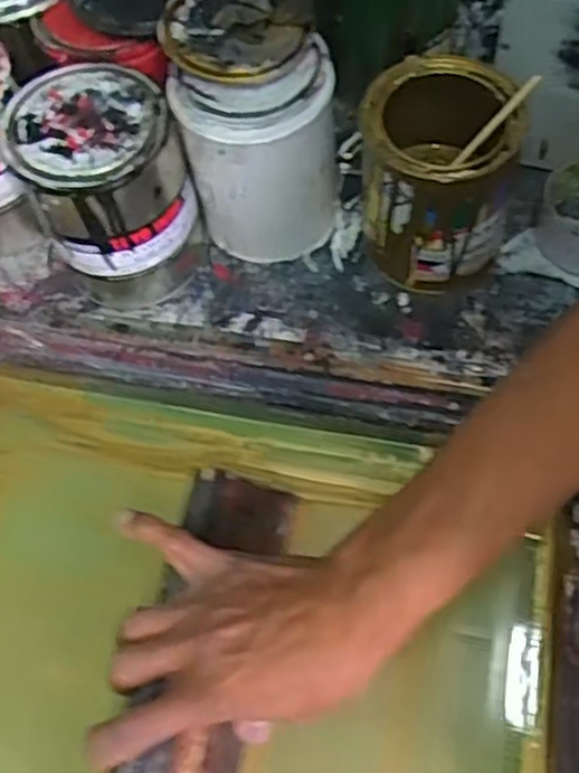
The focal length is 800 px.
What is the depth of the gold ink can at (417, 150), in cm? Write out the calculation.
Opposite edges: (441, 55), (441, 291)
Physical size: about 17.2 cm
Size in pixels = 291 - 55 = 236 px
Depth = focal length * physical size / size in pixels = 800 * 17.2 / 236 = 58.3 cm
